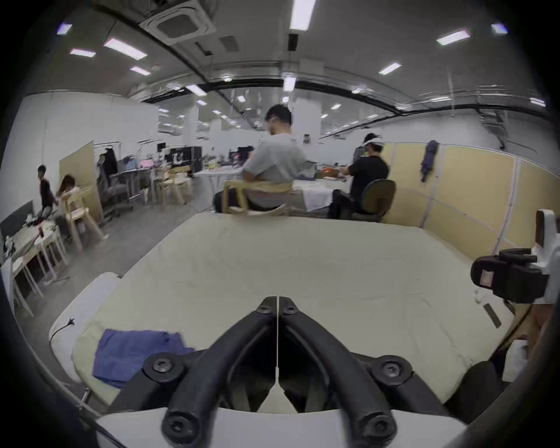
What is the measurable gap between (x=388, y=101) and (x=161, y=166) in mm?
8626

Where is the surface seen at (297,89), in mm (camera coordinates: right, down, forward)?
(650, -5263, 5011)

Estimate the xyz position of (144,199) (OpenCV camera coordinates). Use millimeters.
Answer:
(-2845, -532, 2711)

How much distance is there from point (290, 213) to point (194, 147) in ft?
18.12

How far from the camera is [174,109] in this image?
5.42 metres

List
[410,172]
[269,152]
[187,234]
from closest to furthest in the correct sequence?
[187,234] → [269,152] → [410,172]

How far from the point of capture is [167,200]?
2.92m

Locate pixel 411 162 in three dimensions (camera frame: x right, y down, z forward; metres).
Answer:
(1.789, -0.857, 1.705)

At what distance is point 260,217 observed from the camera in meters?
1.08

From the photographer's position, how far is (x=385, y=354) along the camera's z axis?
0.933ft

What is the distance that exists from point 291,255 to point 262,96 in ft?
27.68

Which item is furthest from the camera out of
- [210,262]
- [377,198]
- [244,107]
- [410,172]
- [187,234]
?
[244,107]

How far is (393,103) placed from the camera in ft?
16.17

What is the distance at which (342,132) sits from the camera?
23.181 feet

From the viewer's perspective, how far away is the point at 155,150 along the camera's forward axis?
3.86 metres

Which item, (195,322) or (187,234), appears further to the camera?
(187,234)

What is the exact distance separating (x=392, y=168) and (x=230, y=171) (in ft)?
7.75

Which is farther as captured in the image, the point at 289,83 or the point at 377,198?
the point at 289,83

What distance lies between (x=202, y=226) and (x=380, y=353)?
978 millimetres

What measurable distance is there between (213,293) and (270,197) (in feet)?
2.86

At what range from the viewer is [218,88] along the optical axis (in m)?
4.54

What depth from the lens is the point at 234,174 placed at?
1.46 m
